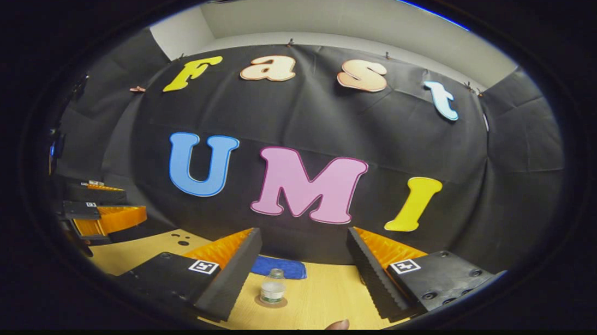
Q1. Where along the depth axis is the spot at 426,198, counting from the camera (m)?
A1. Depth: 0.630 metres.

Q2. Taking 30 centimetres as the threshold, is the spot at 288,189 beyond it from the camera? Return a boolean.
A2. true

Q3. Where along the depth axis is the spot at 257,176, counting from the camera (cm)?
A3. The depth is 66.9 centimetres.

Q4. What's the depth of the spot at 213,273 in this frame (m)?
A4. 0.066 metres.

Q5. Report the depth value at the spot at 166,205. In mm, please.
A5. The depth is 647 millimetres.

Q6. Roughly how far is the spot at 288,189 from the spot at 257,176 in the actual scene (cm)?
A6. Straight line: 13.3 centimetres.

